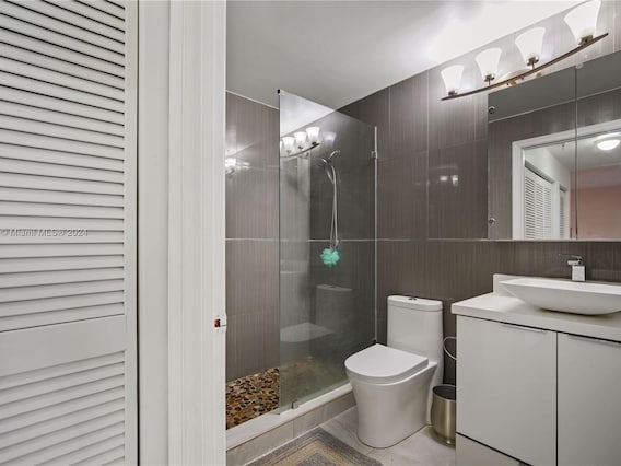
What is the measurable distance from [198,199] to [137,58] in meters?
0.35

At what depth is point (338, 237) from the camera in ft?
7.81

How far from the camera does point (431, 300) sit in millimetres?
2305

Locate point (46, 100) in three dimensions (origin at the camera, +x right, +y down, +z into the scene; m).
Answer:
(-0.52, -0.26, 0.61)

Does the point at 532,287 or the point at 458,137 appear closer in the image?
the point at 532,287

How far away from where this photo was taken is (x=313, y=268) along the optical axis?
87.1 inches

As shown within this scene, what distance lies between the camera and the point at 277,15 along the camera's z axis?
172 centimetres

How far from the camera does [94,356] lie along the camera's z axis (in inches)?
26.3

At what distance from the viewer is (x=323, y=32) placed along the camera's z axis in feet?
6.17

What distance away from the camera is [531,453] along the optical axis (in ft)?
4.72

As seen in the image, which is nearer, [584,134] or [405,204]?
[584,134]

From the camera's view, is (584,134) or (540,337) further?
(584,134)

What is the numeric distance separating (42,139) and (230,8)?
1412 millimetres

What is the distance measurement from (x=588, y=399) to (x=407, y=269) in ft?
4.16

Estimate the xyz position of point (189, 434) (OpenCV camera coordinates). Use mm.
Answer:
(-297, 495, 776)

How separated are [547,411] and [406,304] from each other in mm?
991

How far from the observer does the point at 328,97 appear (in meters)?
2.75

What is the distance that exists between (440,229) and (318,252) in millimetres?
862

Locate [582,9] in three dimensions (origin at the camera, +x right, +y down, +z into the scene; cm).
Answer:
(132, -109, 162)

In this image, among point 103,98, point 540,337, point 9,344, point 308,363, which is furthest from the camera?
point 308,363

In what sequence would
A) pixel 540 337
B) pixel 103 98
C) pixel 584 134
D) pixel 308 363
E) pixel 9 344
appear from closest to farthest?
pixel 9 344 < pixel 103 98 < pixel 540 337 < pixel 584 134 < pixel 308 363

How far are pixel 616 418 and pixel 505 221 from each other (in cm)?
104

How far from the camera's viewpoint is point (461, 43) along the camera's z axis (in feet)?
6.78
